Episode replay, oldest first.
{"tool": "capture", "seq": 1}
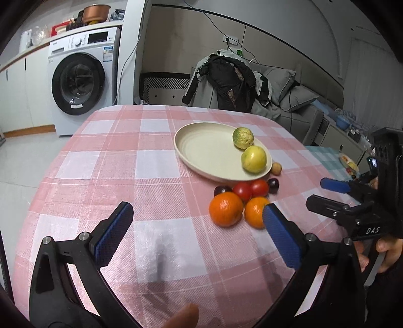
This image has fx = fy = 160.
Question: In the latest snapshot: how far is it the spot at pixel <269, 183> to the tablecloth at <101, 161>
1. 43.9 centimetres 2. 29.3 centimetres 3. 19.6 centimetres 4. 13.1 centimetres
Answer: 2. 29.3 centimetres

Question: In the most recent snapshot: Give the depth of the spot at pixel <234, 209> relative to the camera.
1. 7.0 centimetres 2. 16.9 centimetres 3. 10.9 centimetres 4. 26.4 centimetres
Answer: 2. 16.9 centimetres

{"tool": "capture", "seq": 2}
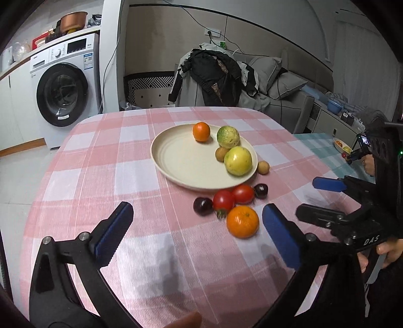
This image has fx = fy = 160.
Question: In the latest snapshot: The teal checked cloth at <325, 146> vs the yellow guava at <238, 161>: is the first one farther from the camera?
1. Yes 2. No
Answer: 1. Yes

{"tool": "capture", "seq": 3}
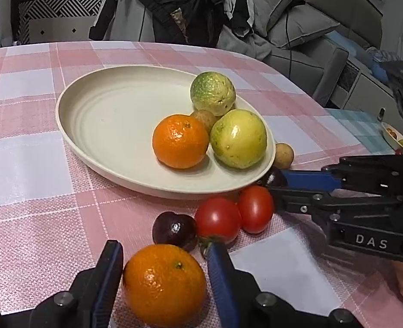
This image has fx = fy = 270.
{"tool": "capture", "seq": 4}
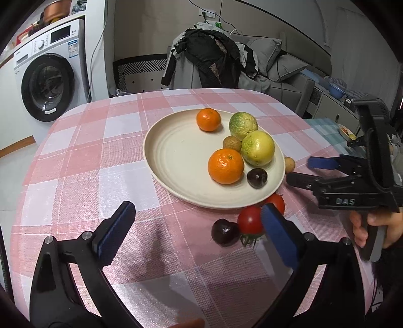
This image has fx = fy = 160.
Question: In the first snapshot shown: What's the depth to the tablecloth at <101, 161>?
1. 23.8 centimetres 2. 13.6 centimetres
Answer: 1. 23.8 centimetres

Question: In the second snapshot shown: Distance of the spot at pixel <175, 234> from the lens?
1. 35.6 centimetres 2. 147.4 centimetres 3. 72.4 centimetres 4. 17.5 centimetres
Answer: 4. 17.5 centimetres

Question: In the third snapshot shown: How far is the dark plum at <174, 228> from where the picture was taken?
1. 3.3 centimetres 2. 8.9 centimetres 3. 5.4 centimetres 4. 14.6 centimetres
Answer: 4. 14.6 centimetres

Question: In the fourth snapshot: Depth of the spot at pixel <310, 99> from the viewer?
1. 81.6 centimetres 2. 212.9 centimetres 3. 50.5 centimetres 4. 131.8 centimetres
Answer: 4. 131.8 centimetres

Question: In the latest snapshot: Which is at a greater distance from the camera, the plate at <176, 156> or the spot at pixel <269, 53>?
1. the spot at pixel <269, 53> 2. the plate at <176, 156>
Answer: 1. the spot at pixel <269, 53>

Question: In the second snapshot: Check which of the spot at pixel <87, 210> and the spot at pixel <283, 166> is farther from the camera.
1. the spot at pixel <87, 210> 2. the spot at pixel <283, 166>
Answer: 2. the spot at pixel <283, 166>

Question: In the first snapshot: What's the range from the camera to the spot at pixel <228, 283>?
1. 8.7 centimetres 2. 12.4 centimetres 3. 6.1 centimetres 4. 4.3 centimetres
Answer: 2. 12.4 centimetres

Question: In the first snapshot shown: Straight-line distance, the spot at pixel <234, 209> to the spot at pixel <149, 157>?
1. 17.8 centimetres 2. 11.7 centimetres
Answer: 1. 17.8 centimetres

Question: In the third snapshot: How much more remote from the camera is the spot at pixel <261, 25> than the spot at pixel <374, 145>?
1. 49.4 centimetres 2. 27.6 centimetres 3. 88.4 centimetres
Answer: 1. 49.4 centimetres

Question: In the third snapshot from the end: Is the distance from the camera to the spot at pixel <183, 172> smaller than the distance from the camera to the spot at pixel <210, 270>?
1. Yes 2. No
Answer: 2. No

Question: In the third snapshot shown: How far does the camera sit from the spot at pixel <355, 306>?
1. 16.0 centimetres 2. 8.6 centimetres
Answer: 1. 16.0 centimetres

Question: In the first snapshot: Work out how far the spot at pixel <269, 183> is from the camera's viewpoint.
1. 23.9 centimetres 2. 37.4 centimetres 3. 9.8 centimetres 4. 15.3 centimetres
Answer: 1. 23.9 centimetres

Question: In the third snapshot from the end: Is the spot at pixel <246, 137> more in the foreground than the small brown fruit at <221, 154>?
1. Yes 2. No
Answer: 2. No

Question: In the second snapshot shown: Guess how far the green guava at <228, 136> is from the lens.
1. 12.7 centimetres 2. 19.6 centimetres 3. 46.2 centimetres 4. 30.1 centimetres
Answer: 4. 30.1 centimetres

